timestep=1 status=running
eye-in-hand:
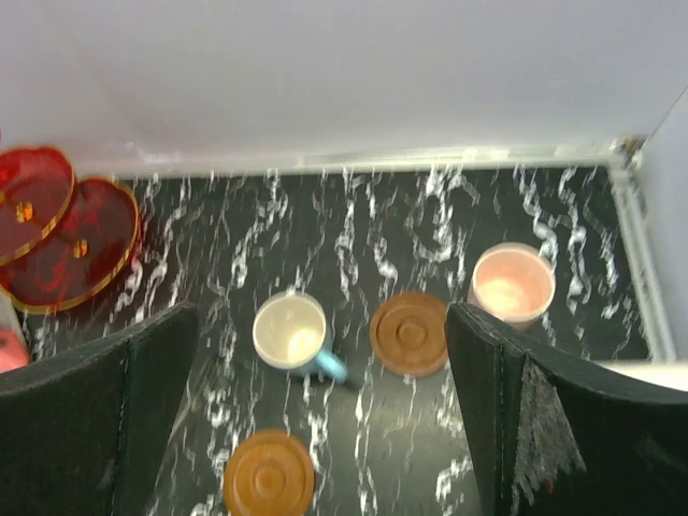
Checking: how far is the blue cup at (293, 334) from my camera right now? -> 19 inches.
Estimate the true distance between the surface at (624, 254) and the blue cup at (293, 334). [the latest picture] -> 18 inches.
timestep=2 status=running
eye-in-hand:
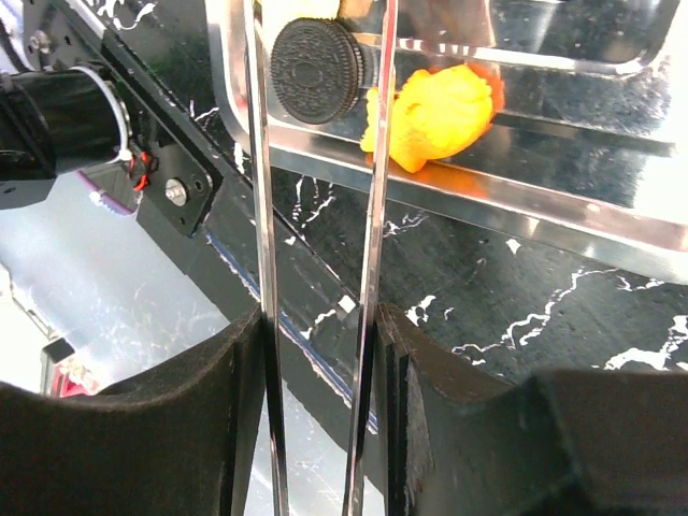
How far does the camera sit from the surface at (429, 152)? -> 7 inches.
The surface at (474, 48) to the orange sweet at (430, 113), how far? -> 1 inch.
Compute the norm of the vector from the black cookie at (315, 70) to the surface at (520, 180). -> 4 inches.
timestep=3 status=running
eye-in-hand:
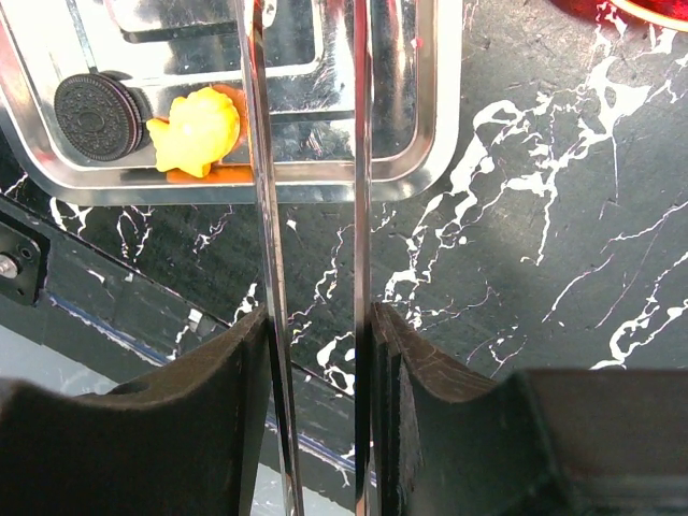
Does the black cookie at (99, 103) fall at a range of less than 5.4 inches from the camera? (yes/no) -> No.
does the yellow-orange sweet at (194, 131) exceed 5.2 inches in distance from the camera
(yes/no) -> Yes.
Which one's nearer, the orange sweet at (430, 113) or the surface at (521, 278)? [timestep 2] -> The orange sweet at (430, 113).
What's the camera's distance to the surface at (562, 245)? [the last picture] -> 9 inches.
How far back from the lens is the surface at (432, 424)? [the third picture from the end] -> 20 inches.
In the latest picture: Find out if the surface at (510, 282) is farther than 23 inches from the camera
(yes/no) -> No.
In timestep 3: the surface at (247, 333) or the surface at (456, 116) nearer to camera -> The surface at (247, 333).
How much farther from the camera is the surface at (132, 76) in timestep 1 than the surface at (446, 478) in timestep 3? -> 21 inches.
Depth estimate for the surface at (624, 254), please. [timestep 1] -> 22 inches.
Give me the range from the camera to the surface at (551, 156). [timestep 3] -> 8 inches.
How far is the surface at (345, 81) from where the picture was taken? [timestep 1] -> 22 inches.
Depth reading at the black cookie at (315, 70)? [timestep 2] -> 7 inches.
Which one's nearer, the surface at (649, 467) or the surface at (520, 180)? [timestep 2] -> The surface at (649, 467).
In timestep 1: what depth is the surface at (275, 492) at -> 19 inches.
